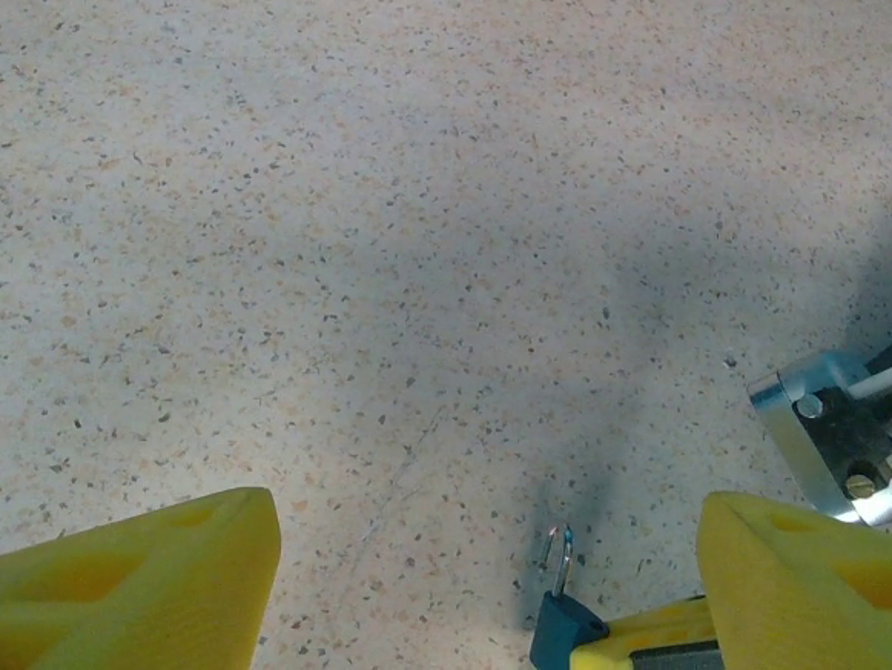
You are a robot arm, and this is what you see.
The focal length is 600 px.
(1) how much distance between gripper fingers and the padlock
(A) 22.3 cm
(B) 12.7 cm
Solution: B
